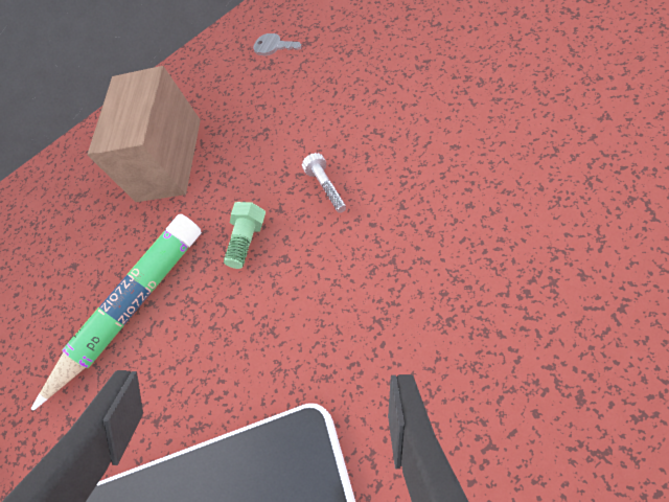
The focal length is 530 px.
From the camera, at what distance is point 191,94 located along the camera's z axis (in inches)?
15.62

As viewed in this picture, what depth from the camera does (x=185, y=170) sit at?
35.0cm

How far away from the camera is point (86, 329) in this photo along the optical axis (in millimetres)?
293

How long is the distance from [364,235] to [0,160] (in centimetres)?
61.3

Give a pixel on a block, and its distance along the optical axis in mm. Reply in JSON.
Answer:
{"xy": [145, 135], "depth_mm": 309}

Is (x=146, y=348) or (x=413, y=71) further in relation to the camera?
(x=413, y=71)

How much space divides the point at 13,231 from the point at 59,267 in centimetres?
6.1

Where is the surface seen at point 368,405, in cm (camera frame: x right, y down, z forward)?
(1.6, 7.3, 25.0)

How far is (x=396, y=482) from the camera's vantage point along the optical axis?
230mm

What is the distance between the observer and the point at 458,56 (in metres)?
0.344

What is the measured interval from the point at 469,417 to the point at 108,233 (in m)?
0.254

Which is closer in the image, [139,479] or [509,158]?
[139,479]

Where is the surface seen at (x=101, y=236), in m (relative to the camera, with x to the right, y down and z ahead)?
(-0.154, -0.009, 0.349)

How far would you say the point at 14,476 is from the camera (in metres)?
0.280

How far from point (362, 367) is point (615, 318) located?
0.119m

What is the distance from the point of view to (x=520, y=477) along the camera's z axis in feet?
0.719

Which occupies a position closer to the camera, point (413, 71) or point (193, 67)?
point (413, 71)

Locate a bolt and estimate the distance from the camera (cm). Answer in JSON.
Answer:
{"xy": [317, 169], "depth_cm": 31.5}

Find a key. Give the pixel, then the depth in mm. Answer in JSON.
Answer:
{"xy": [273, 44], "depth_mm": 396}

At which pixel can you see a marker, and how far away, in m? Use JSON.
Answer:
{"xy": [120, 304], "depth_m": 0.298}

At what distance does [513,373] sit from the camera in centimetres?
24.0
